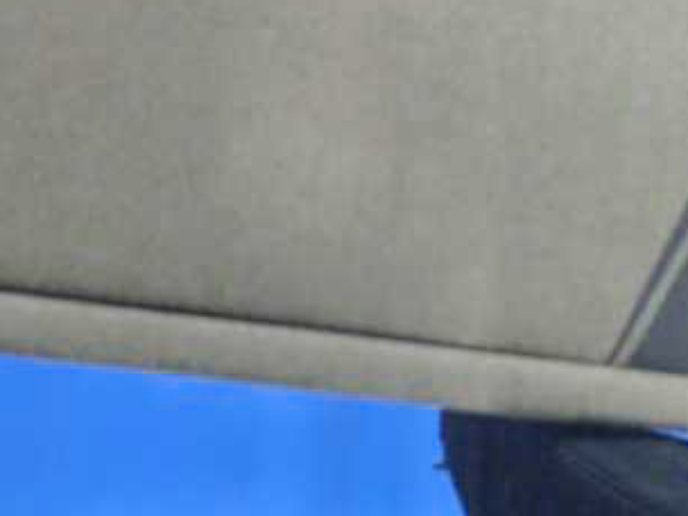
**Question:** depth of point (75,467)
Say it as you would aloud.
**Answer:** Thirty-nine centimetres.

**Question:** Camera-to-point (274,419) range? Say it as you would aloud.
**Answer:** Forty centimetres.

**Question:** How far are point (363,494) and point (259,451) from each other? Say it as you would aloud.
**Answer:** Three centimetres.

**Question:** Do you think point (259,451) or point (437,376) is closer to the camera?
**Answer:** Point (437,376).

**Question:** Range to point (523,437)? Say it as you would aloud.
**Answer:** Thirteen centimetres.

